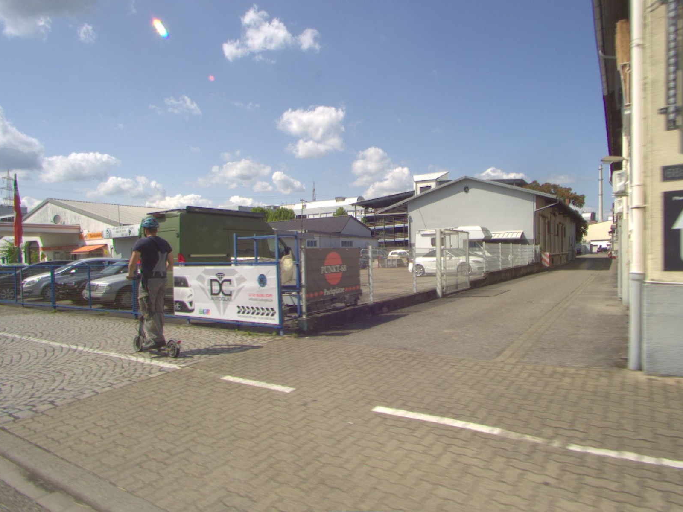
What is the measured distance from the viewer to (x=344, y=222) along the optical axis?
228 feet

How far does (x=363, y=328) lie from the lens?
26.5ft

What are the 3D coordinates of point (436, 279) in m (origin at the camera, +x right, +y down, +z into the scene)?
(3.02, 0.70, 13.10)

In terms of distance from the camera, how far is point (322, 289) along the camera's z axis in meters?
8.33

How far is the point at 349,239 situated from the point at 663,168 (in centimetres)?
6267

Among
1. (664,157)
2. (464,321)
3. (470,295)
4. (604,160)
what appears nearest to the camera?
(664,157)

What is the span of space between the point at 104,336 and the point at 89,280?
3833 millimetres

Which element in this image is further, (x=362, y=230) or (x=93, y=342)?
(x=362, y=230)

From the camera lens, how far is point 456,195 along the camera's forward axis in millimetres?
34900

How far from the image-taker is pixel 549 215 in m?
36.7

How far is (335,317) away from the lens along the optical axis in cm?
846

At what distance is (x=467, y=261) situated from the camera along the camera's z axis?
15.3 metres

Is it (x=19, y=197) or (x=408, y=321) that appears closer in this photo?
(x=408, y=321)

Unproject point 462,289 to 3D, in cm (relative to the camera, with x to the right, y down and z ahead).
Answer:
(422, 114, 1448)

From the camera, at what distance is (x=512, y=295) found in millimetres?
13883

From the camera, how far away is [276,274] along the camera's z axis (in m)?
7.47

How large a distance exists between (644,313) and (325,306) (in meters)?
5.38

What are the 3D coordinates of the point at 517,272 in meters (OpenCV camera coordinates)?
(10.10, 0.90, 23.62)

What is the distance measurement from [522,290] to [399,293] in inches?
271

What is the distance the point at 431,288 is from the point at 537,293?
4256 mm

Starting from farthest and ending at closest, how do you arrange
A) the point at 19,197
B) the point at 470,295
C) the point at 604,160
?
the point at 19,197 > the point at 470,295 > the point at 604,160

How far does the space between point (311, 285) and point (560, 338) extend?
4.44 meters

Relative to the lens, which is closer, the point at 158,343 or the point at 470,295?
the point at 158,343
